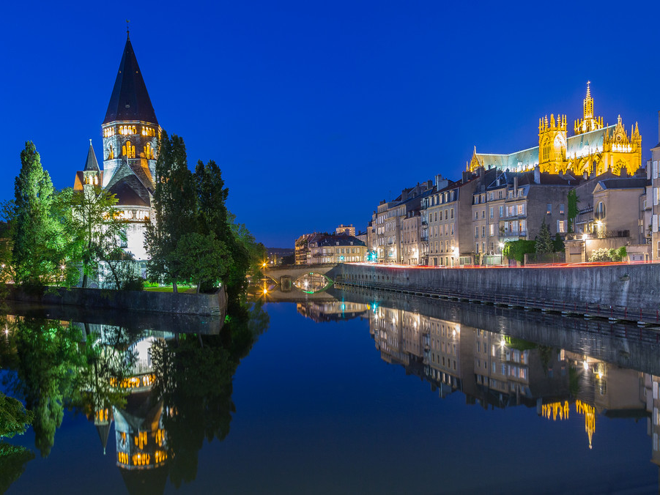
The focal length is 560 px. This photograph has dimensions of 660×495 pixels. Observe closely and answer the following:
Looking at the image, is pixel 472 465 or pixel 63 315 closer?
pixel 472 465

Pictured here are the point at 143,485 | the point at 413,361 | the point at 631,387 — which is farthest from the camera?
the point at 413,361

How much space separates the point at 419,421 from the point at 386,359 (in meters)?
11.1

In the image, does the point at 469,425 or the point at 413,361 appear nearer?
the point at 469,425

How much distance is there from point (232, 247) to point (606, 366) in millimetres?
40004

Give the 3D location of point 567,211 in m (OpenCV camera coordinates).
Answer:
(29.38, -4.42, 71.78)

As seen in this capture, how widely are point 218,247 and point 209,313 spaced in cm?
561

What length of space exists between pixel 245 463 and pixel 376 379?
10903 mm

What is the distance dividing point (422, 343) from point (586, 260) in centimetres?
2986

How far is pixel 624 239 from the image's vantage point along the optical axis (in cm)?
5529

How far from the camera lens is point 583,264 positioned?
44.9 m

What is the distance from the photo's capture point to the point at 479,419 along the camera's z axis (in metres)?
18.5

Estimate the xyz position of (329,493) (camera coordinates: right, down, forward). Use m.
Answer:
(-0.03, 5.58, 12.73)

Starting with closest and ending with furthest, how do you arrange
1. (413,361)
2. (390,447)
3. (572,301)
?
(390,447)
(413,361)
(572,301)

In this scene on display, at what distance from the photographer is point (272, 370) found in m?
26.6

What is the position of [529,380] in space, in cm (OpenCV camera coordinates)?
(820, 550, 2377)

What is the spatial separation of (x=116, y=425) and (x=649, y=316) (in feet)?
104

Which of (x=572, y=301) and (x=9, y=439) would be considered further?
(x=572, y=301)

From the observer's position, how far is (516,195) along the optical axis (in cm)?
7236

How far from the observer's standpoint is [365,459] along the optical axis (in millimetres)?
14771

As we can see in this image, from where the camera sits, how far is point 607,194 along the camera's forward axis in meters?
57.3

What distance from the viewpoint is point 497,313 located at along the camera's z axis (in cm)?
4710

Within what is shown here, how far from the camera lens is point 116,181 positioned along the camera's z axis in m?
76.7
